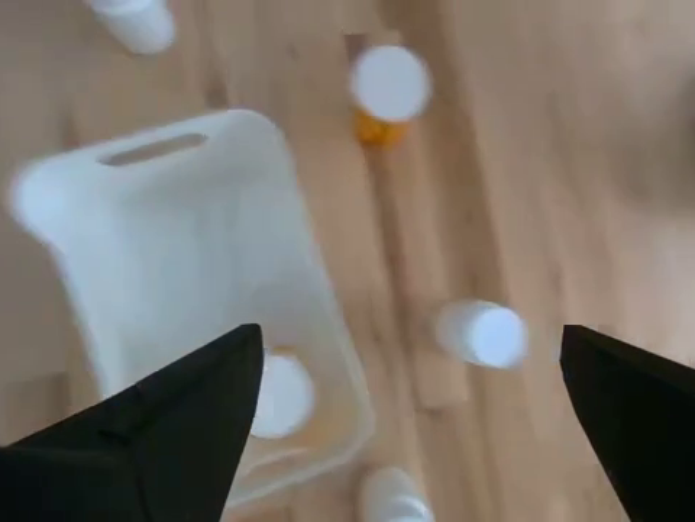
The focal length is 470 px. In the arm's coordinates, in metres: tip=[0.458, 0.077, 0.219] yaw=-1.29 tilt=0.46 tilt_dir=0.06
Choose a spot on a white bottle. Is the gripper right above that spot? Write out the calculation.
White bottle: at (479, 328)
Where the gripper would land: (355, 317)
Offset right in the image ≈ 0.066 m
Offset up in the image ≈ -0.005 m
Image right, in the arm's axes = (cos(yaw), sin(yaw)) = (cos(-1.29), sin(-1.29)) = (0.277, -0.961)
Image up, in the arm's axes = (-sin(yaw), cos(yaw)) = (0.961, 0.277)
Move = offset right × image right + offset up × image up = 0.066 × (0.277, -0.961) + (-0.005) × (0.961, 0.277) = (0.013, -0.065) m
Goal = tip + move = (0.458, 0.077) + (0.013, -0.065) = (0.471, 0.012) m
Length of the move = √(0.013² + (-0.065)²) = 0.066 m
Lined up (within 0.02 m)? 0.066 ≥ 0.02, so no
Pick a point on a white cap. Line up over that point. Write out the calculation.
White cap: at (390, 80)
Where the gripper would land: (355, 317)
Offset right in the image ≈ 0.016 m
Offset up in the image ≈ 0.141 m
Image right, in the arm's axes = (cos(yaw), sin(yaw)) = (cos(-1.29), sin(-1.29)) = (0.277, -0.961)
Image up, in the arm's axes = (-sin(yaw), cos(yaw)) = (0.961, 0.277)
Move = offset right × image right + offset up × image up = 0.016 × (0.277, -0.961) + 0.141 × (0.961, 0.277) = (0.140, 0.024) m
Goal = tip + move = (0.458, 0.077) + (0.140, 0.024) = (0.598, 0.101) m
Length of the move = √(0.140² + 0.024²) = 0.142 m
Already lined up (within 0.02 m)? 0.142 ≥ 0.02, so no
